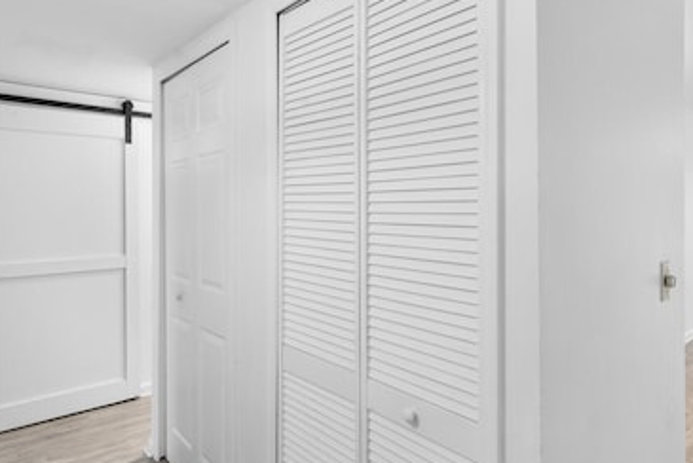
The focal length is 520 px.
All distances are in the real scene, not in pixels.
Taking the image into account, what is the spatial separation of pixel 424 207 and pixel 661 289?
83cm

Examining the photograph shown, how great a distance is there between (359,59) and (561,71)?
2.16 feet

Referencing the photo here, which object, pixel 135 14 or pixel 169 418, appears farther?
pixel 169 418

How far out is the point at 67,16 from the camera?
7.90 ft

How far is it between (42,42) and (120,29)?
0.51 meters

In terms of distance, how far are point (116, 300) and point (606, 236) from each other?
3.71m

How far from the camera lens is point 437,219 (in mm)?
1310

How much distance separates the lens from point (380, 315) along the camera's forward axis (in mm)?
1522

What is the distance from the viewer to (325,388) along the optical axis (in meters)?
1.77

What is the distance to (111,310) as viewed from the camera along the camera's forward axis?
13.4ft

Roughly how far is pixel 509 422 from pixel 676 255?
0.94 m

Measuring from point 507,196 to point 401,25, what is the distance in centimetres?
61

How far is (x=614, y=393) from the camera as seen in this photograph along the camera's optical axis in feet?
4.19

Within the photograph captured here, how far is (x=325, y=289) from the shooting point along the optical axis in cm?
176

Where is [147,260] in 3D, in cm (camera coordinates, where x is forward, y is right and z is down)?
(420, -149, 22)

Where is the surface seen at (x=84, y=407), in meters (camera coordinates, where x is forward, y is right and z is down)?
(3.96, -1.81, 1.23)

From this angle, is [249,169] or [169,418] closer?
[249,169]

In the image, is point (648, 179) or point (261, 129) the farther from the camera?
point (261, 129)

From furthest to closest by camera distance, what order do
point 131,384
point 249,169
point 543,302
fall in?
point 131,384 > point 249,169 > point 543,302

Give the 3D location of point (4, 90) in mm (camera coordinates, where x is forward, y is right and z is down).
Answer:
(3614, -2168, -922)

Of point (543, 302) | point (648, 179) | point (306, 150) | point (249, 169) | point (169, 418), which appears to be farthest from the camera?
point (169, 418)

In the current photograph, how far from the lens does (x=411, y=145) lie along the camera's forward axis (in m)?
1.38

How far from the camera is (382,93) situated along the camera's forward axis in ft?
4.82
